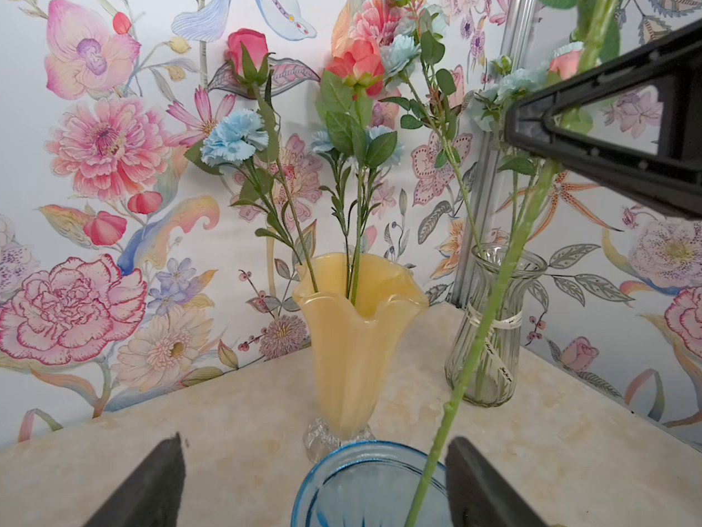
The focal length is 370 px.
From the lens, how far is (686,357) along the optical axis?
2.092 ft

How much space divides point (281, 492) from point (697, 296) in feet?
2.146

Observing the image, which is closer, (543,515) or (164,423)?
(543,515)

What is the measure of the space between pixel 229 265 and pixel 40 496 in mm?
317

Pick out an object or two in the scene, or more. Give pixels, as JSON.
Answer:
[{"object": "blue vase", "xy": [359, 518]}]

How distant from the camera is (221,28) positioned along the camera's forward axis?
16.67 inches

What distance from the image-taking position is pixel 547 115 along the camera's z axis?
14.9cm

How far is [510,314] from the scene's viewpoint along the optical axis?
1.778 ft

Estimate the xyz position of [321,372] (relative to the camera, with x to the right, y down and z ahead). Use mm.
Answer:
(-34, 111, 414)

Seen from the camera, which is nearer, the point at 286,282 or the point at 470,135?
the point at 286,282

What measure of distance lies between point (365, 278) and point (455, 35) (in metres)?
0.465

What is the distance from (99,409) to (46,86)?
377mm

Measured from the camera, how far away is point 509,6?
0.712 meters

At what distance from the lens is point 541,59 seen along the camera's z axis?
71.5 centimetres

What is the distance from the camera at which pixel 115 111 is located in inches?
15.13

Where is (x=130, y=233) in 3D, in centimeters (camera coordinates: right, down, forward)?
(-27.1, -3.5, 43.2)

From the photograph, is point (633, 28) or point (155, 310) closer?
point (155, 310)

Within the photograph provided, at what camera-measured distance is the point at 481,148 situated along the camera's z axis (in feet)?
2.630
